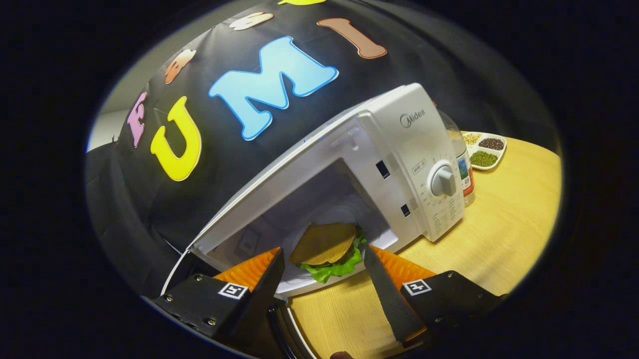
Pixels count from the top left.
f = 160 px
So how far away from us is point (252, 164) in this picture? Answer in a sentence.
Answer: The distance between the lens and point (252, 164) is 46.9 cm.
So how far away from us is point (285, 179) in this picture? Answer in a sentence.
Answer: The distance between the lens and point (285, 179) is 14.9 cm.
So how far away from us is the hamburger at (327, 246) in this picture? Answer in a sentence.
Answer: The distance between the lens and the hamburger at (327, 246) is 24.3 cm.
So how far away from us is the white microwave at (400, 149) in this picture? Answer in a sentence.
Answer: The distance between the lens and the white microwave at (400, 149) is 12.6 cm.
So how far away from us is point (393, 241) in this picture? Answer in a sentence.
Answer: The distance between the lens and point (393, 241) is 21.3 cm.
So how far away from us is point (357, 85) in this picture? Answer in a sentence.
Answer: The distance between the lens and point (357, 85) is 39.3 cm.
